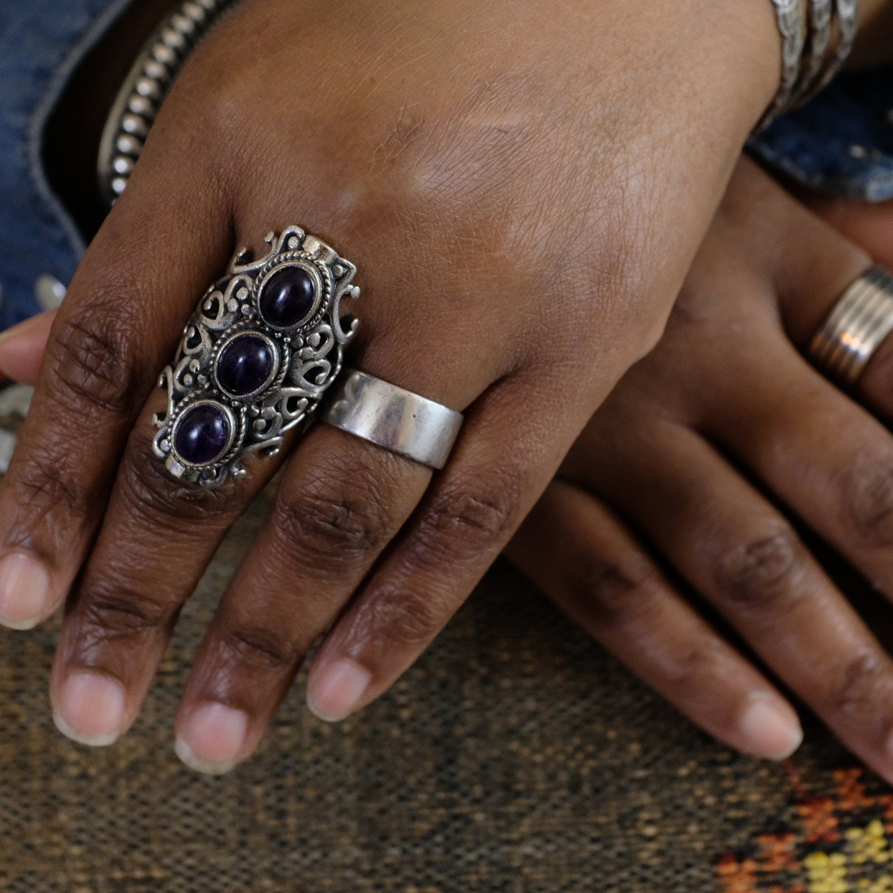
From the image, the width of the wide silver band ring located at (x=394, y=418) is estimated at 1.1 cm.
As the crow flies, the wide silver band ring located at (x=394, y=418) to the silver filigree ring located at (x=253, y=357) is 2.6 cm.
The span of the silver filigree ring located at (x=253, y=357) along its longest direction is 4.7 cm.
